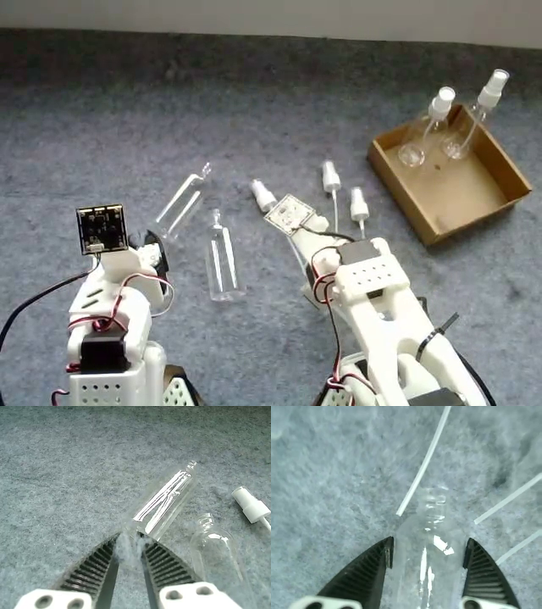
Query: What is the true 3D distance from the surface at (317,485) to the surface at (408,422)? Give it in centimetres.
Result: ~6.9 centimeters
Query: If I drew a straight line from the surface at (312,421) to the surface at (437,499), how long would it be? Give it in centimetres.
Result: ~8.8 centimeters
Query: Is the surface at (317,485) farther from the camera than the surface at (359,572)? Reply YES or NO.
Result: YES
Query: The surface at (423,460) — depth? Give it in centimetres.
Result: ~11.8 centimeters
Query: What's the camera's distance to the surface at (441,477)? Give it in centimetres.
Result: ~12.2 centimeters
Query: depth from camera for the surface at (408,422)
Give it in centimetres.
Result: ~11.1 centimeters
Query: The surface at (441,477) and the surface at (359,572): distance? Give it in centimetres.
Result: ~7.3 centimeters
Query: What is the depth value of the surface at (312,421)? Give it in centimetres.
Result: ~10.9 centimeters
